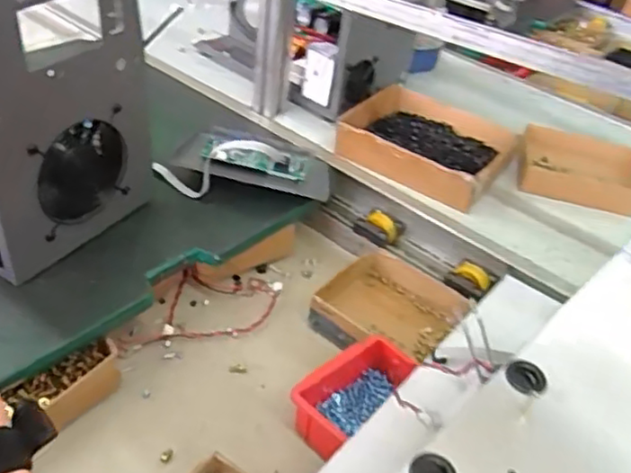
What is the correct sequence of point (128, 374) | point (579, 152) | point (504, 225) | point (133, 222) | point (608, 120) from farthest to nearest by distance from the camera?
point (608, 120), point (579, 152), point (504, 225), point (133, 222), point (128, 374)

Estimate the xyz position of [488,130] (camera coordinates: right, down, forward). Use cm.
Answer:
(26.9, -16.4, 100.0)

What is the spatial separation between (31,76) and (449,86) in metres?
0.867

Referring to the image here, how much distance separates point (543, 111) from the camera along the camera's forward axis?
3.855ft

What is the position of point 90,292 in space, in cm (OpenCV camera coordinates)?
(-23.8, 5.9, 67.9)

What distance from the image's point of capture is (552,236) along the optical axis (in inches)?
34.44

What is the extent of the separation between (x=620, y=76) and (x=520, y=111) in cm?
56.6

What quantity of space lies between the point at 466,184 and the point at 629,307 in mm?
378

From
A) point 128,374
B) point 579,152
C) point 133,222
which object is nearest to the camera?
point 128,374

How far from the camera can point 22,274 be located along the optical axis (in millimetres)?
666

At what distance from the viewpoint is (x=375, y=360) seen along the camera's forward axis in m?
0.718

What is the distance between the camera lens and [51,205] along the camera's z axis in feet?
2.254

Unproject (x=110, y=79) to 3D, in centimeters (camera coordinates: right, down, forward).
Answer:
(-21.3, -16.3, 66.7)

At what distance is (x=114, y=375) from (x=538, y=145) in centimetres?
73.7

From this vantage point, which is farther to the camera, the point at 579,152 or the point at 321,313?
the point at 579,152

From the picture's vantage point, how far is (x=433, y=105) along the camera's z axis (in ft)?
3.394

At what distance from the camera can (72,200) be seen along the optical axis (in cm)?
69.9

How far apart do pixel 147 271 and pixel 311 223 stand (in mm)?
303

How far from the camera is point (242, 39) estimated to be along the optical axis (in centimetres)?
126.6

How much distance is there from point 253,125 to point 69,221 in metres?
0.384

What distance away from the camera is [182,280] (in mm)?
833

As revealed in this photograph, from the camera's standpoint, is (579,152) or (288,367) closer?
(288,367)
